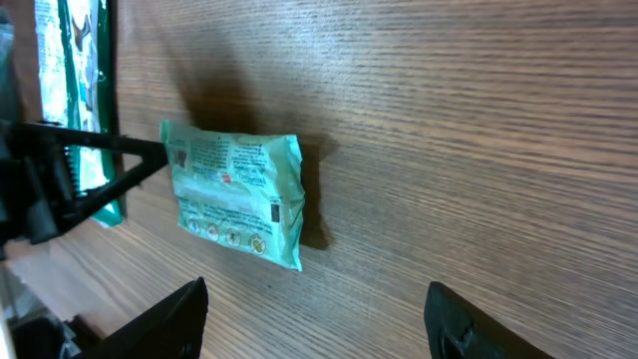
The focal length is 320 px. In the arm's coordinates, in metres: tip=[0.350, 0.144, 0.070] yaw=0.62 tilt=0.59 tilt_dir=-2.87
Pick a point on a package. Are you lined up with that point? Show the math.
Package: pixel (72, 20)
Going straight down, the gripper lands at: (404, 216)
Offset right in the picture ≈ -0.313 m
Offset up in the picture ≈ 0.126 m
Picture right, in the arm's axes = (cos(yaw), sin(yaw)) = (cos(0.62), sin(0.62)) = (0.814, 0.581)
Picture up, in the arm's axes = (-sin(yaw), cos(yaw)) = (-0.581, 0.814)
Move = offset right * picture right + offset up * picture up = -0.313 * (0.814, 0.581) + 0.126 * (-0.581, 0.814) = (-0.328, -0.079) m
Goal = tip + move = (0.350, 0.144) + (-0.328, -0.079) = (0.022, 0.065) m
Length of the move = sqrt((-0.328)^2 + (-0.079)^2) = 0.337 m
Lined up (within 0.02 m)? 0.337 >= 0.02, so no
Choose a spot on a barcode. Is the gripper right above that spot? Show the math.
Barcode: pixel (180, 154)
Going straight down, the gripper lands at: (404, 216)
Offset right in the picture ≈ -0.144 m
Offset up in the picture ≈ 0.022 m
Picture right, in the arm's axes = (cos(yaw), sin(yaw)) = (cos(0.62), sin(0.62)) = (0.814, 0.581)
Picture up, in the arm's axes = (-sin(yaw), cos(yaw)) = (-0.581, 0.814)
Move = offset right * picture right + offset up * picture up = -0.144 * (0.814, 0.581) + 0.022 * (-0.581, 0.814) = (-0.130, -0.066) m
Goal = tip + move = (0.350, 0.144) + (-0.130, -0.066) = (0.220, 0.078) m
Length of the move = sqrt((-0.130)^2 + (-0.066)^2) = 0.146 m
Lined up (within 0.02 m)? 0.146 >= 0.02, so no
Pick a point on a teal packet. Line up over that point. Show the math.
Teal packet: pixel (235, 170)
Going straight down, the gripper lands at: (404, 216)
Offset right in the picture ≈ -0.092 m
Offset up in the picture ≈ 0.018 m
Picture right, in the arm's axes = (cos(yaw), sin(yaw)) = (cos(0.62), sin(0.62)) = (0.814, 0.581)
Picture up, in the arm's axes = (-sin(yaw), cos(yaw)) = (-0.581, 0.814)
Move = offset right * picture right + offset up * picture up = -0.092 * (0.814, 0.581) + 0.018 * (-0.581, 0.814) = (-0.085, -0.039) m
Goal = tip + move = (0.350, 0.144) + (-0.085, -0.039) = (0.265, 0.105) m
Length of the move = sqrt((-0.085)^2 + (-0.039)^2) = 0.094 m
Lined up before the move (within 0.02 m)? 0.094 >= 0.02, so no
